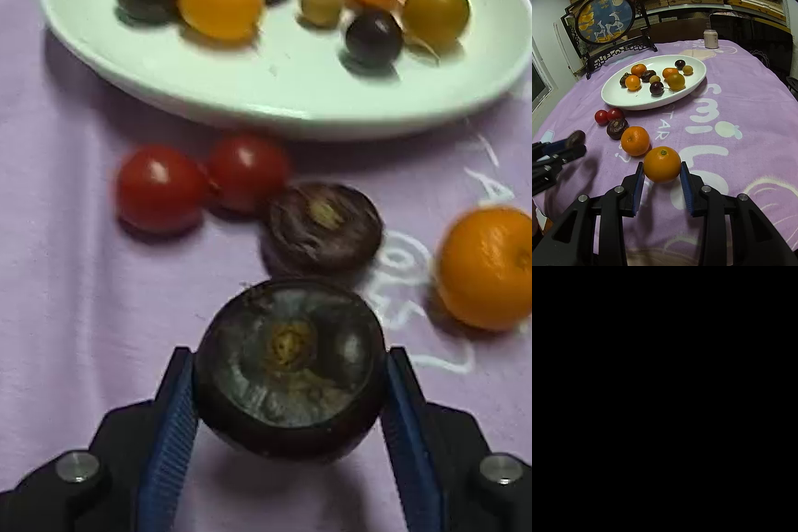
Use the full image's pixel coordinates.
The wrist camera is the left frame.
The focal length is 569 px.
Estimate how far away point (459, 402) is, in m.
0.168
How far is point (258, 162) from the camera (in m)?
0.194
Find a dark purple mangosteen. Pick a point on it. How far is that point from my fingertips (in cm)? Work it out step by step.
Where the fingertips would meet: at (285, 364), depth ≈ 13.1 cm
Dark purple mangosteen: at (289, 381), depth ≈ 10.8 cm
Forward = object depth − fingertip depth = 10.8 − 13.1 = -2.3 cm
Right of the fingertips ≈ 0.1 cm
Down from the fingertips ≈ -0.2 cm
Total distance = √(forward² + right² + down²) = √((-2.3)² + 0.1² + (-0.2)²) = 2.3 cm
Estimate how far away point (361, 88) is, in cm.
25.1
